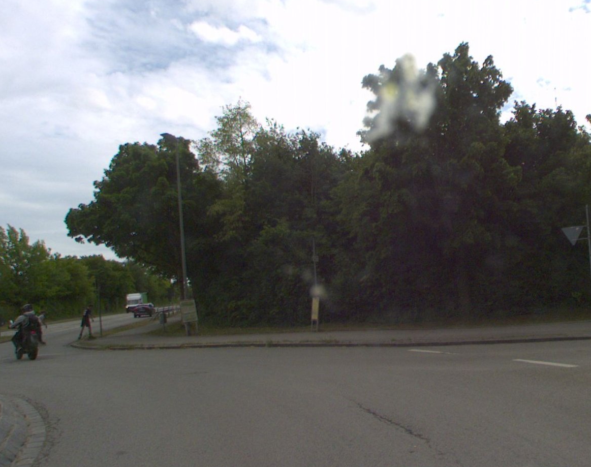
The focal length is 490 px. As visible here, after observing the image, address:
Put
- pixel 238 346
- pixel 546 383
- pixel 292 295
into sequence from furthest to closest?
pixel 292 295
pixel 238 346
pixel 546 383

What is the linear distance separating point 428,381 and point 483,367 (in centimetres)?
162

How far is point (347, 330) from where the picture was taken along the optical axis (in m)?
17.1

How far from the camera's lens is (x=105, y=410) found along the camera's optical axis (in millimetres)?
7351

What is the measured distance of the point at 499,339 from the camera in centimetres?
1175

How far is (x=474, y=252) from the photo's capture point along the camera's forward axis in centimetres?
1688

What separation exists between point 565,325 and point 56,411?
12.3 metres

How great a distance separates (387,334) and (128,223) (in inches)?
509

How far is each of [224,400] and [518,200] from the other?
15448 mm

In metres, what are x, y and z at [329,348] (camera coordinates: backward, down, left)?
(-13.06, 3.03, -0.96)

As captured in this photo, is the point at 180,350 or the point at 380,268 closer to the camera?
the point at 180,350

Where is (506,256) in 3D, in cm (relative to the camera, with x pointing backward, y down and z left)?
(-1626, 75, -742)

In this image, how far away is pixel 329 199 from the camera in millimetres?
23978

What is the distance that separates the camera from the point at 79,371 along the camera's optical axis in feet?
41.1

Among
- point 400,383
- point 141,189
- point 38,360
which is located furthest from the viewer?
point 141,189

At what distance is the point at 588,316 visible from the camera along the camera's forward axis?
14.4 meters

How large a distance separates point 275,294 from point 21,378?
1063cm

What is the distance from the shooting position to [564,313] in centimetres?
1567

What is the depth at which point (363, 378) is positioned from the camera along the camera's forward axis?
795 centimetres

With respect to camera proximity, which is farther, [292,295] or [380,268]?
[292,295]

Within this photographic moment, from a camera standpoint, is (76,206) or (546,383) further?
(76,206)

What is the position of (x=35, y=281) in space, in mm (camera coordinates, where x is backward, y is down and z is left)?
(-64546, 5826, 29103)

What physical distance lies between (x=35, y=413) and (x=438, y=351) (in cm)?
749
